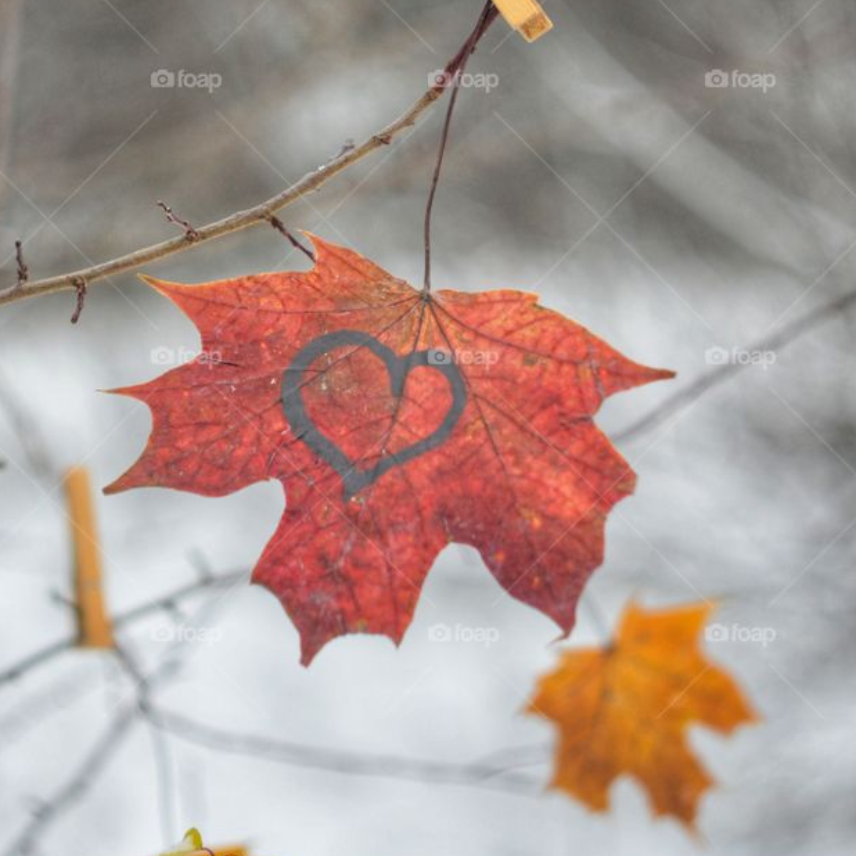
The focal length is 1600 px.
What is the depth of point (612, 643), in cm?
84.6
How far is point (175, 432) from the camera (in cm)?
50.9
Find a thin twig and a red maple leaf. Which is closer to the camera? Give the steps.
Thin twig: at (756, 349), depth ≈ 72.8 cm
Red maple leaf: at (394, 438), depth ≈ 52.8 cm
Compare the depths: 52.8 < 72.8
Closer to the camera: red maple leaf
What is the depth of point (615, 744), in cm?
86.8
